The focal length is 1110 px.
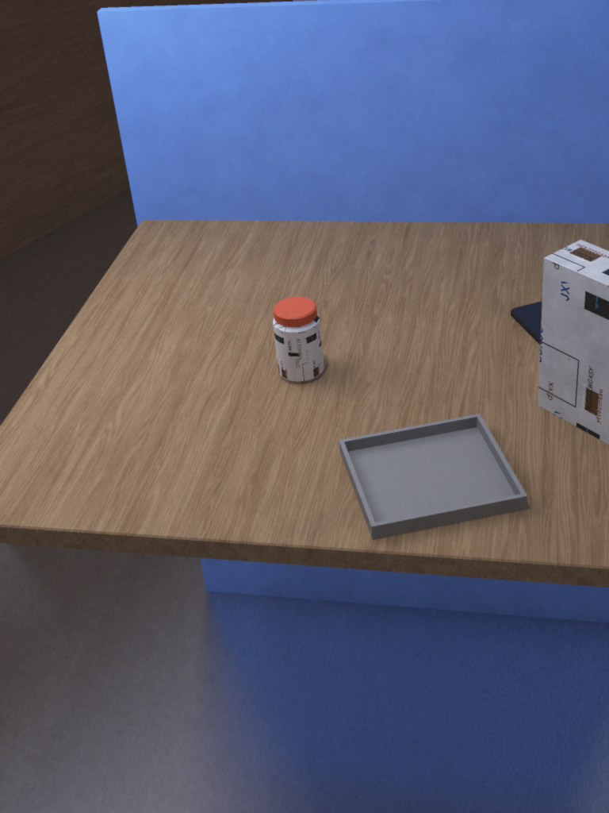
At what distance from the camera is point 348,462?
4.243 ft

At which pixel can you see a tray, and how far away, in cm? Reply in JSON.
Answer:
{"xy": [430, 475], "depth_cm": 128.5}

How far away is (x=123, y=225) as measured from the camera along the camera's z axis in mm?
4019

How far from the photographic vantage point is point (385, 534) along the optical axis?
3.965 feet

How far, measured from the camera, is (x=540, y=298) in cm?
159.5

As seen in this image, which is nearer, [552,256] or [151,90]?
[552,256]

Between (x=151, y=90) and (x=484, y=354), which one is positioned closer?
(x=484, y=354)

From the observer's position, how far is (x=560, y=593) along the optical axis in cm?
224.9

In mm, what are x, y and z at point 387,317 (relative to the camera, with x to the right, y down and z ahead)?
(119, -128, 1590)

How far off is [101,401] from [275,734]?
0.921 m

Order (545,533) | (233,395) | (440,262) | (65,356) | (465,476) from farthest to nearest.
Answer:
(440,262) > (65,356) > (233,395) > (465,476) > (545,533)

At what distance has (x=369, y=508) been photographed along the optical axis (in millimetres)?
1247

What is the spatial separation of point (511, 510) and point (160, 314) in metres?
0.667

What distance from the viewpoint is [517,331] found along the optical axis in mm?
1529

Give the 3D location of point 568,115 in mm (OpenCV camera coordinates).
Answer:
(399, -440, 1681)

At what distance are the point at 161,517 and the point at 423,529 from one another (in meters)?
0.300

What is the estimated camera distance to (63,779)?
81.53 inches

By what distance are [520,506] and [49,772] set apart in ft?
4.140
